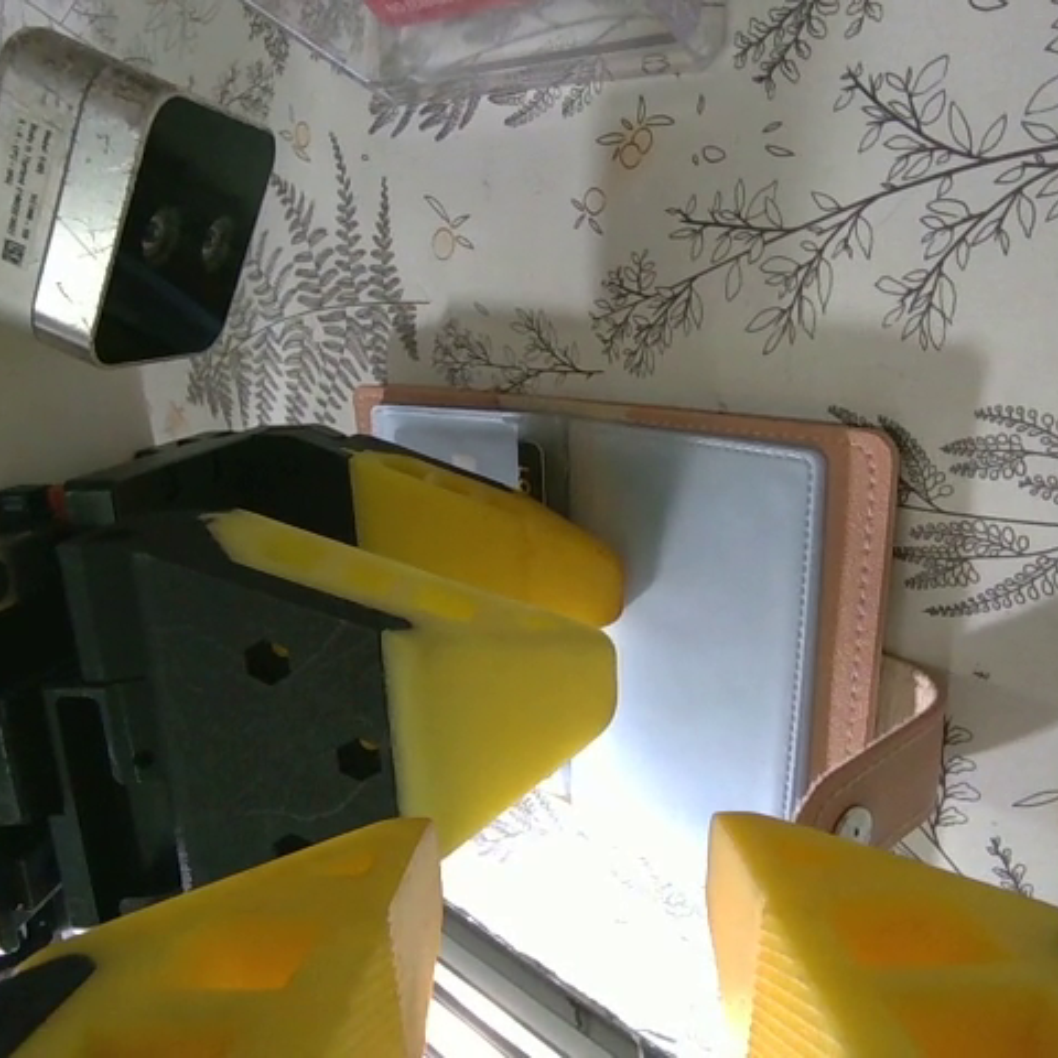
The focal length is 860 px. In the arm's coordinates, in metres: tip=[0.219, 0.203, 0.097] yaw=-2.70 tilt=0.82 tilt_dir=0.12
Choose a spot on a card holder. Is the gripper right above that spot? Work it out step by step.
Card holder: pixel (854, 717)
Where the gripper would land: (907, 658)
Error right in the image ≈ -0.006 m
Error up in the image ≈ -0.011 m
Image right, in the arm's axes = (cos(yaw), sin(yaw)) = (cos(-2.70), sin(-2.70)) = (-0.904, -0.427)
Image up, in the arm's axes = (-sin(yaw), cos(yaw)) = (0.427, -0.904)
Move = error right × image right + error up × image up = -0.006 × (-0.904, -0.427) + (-0.011) × (0.427, -0.904) = (0.001, 0.013) m
Target = tip + move = (0.219, 0.203) + (0.001, 0.013) = (0.220, 0.216) m
Length of the move = √(0.001² + 0.013²) = 0.013 m
Lined up (within 0.02 m)? 0.013 < 0.02, so yes
